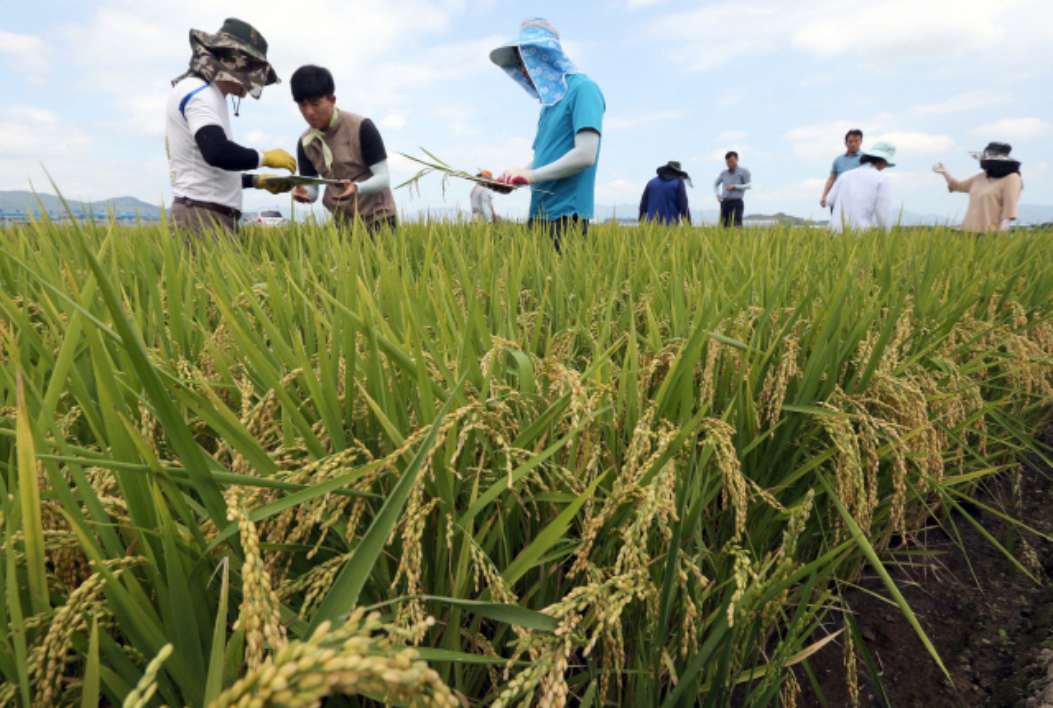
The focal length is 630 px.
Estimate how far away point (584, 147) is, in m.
2.33
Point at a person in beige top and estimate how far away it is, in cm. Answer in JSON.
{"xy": [341, 155], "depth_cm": 274.8}
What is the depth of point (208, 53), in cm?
240.6
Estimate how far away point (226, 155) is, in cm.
237.4
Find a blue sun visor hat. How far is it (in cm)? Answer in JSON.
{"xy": [537, 61], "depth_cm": 250.7}
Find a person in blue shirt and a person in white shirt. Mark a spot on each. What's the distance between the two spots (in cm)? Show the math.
Person in blue shirt: at (555, 129), depth: about 250.8 cm
Person in white shirt: at (211, 129), depth: about 234.3 cm
Difference across the image: about 129.0 cm
Depth difference = 250.8 - 234.3 = 16.5 cm
Total distance = sqrt(difference across the image^2 + depth difference^2) = sqrt(129.0^2 + 16.5^2) = 130.1 cm
